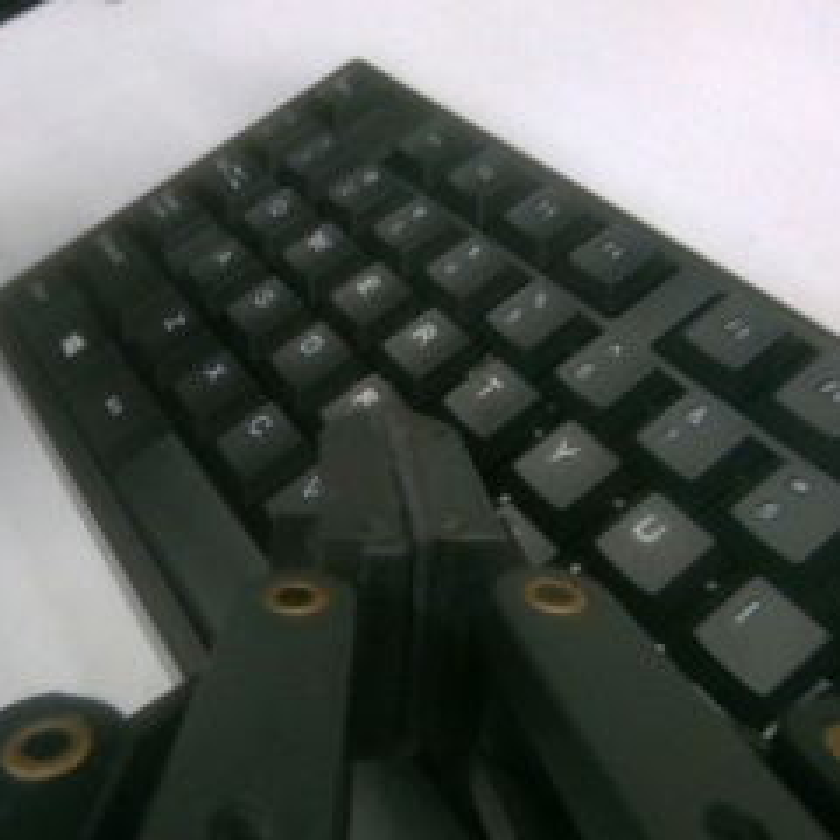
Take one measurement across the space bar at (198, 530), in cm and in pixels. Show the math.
Real size ≈ 1.7 cm
Opposite edges: (154, 556), (233, 511)
Size in the image = √((233 - 154)² + (556 - 511)²) = 91 px
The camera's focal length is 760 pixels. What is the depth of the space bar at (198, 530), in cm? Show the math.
Distance = focal length · real size / size in the image = 760 · 1.7 / 91 = 14.2 cm
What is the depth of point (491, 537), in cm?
7.6
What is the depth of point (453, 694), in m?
0.079
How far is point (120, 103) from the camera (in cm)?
26.6
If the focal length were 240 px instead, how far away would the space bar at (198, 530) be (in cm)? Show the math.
Distance = focal length · real size / size in the image = 240 · 1.7 / 91 = 4.5 cm
